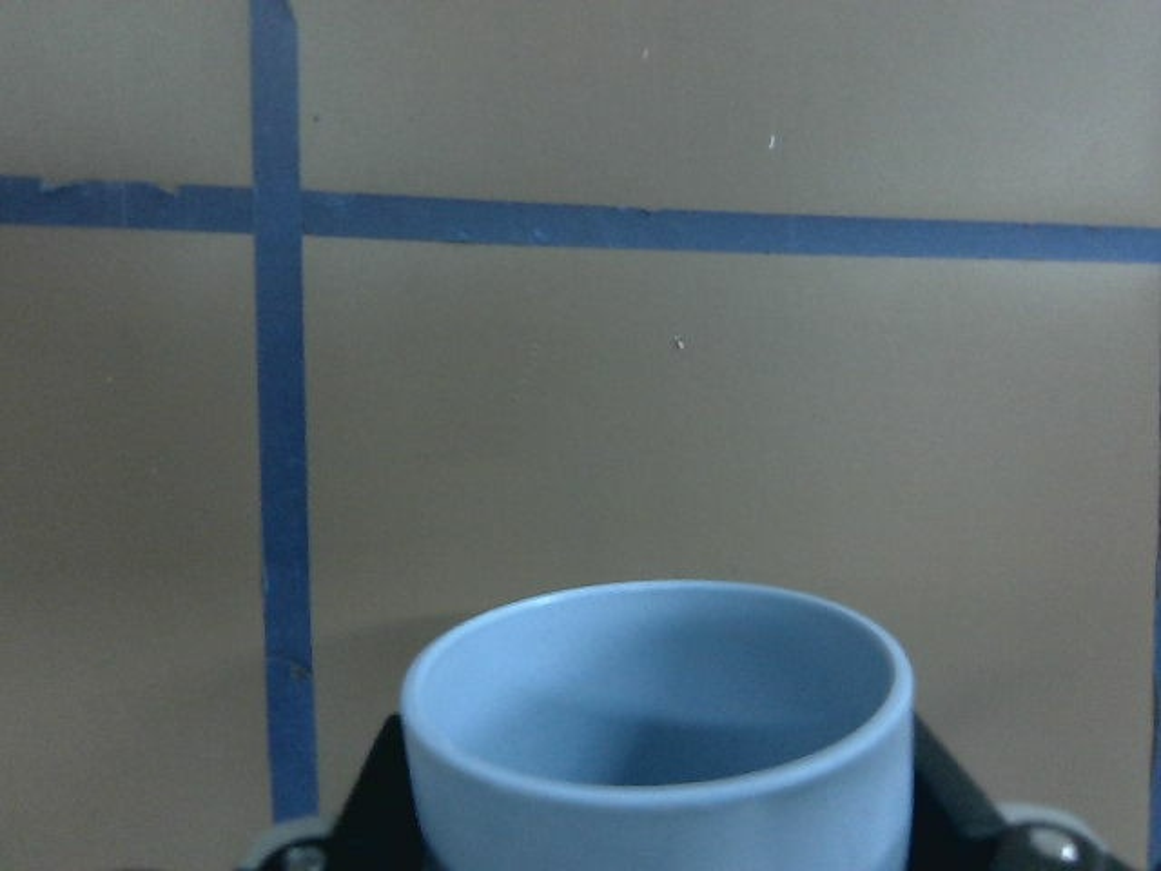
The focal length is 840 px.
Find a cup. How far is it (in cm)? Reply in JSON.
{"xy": [643, 724], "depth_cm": 17.7}
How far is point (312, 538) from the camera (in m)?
0.19
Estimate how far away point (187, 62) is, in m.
0.18
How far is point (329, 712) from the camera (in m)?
0.19
